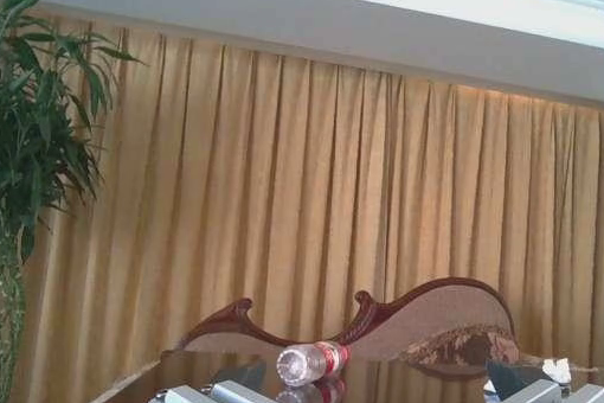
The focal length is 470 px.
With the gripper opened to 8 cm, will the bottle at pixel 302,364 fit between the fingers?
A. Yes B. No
A
